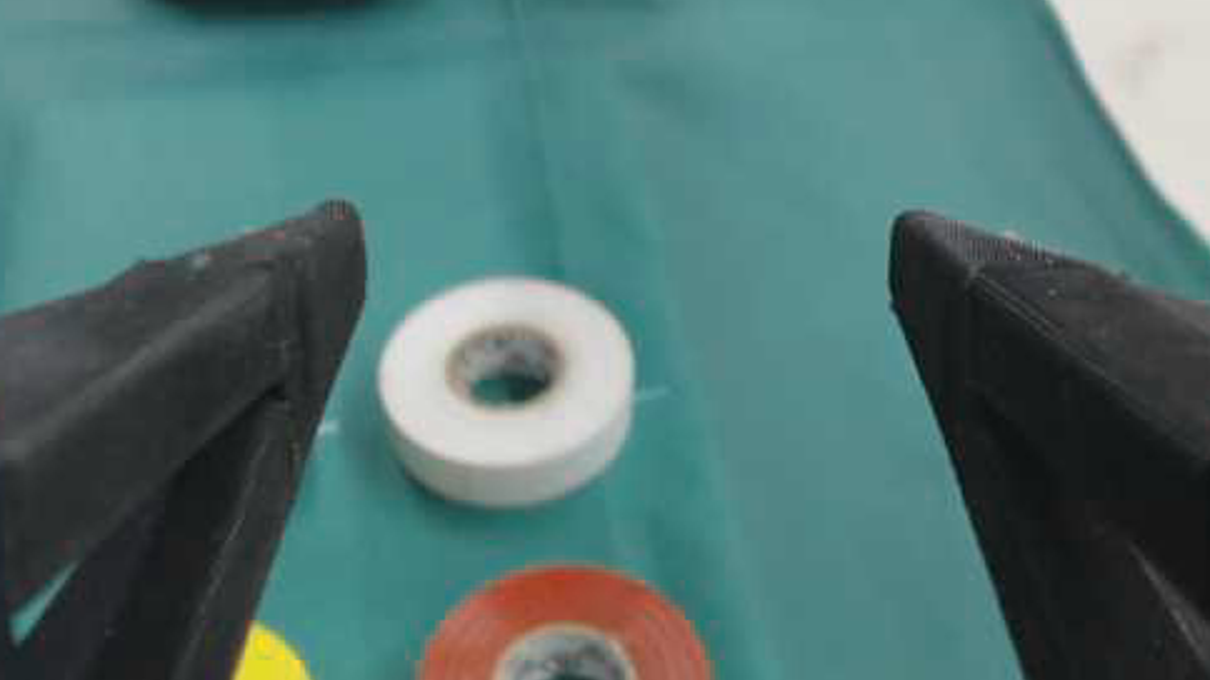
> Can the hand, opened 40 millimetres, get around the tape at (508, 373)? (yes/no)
no
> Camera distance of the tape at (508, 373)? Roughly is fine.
~20 inches
